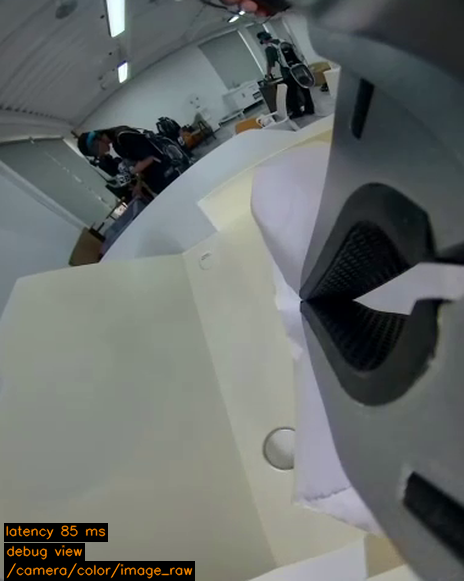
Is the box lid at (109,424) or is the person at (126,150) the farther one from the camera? person
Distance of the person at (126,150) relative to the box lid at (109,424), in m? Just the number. 1.597
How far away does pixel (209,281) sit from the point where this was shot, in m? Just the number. 0.199
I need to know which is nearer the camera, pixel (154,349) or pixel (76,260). pixel (154,349)
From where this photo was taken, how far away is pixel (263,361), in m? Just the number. 0.134
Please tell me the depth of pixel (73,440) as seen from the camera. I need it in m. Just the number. 0.074
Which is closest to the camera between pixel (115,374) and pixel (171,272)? pixel (115,374)
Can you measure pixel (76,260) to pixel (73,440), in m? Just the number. 1.449
